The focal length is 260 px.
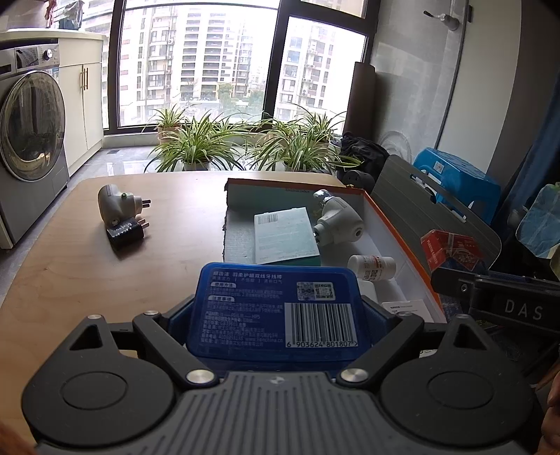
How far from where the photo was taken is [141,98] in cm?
152.4

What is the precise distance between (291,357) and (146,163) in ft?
5.363

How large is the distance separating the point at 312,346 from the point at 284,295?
1.15 inches

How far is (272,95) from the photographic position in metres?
1.711

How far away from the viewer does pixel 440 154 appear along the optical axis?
760 millimetres

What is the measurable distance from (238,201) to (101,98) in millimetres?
1821

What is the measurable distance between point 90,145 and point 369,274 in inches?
72.77

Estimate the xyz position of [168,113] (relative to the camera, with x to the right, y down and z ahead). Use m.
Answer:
(-0.716, -0.814, 1.445)

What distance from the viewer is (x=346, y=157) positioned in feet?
4.249

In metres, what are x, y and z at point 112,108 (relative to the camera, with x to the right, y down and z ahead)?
(-1.243, -0.976, 1.468)

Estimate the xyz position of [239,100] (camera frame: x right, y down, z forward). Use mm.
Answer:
(-290, -1025, 1716)

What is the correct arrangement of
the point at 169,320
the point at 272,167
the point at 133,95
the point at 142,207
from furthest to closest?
the point at 133,95 → the point at 272,167 → the point at 142,207 → the point at 169,320

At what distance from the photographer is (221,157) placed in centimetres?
124.8

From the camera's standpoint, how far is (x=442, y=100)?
1.030 meters

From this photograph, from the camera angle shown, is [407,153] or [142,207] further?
[407,153]

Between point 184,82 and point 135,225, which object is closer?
point 135,225

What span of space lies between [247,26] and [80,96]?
120.7cm

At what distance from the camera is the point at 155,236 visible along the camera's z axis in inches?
12.85

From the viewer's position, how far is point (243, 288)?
0.417 feet

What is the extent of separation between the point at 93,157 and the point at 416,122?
2105 millimetres

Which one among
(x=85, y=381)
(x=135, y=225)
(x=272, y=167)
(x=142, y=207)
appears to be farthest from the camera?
(x=272, y=167)

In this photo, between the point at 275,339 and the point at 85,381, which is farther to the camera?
the point at 275,339

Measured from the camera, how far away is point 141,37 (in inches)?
48.48
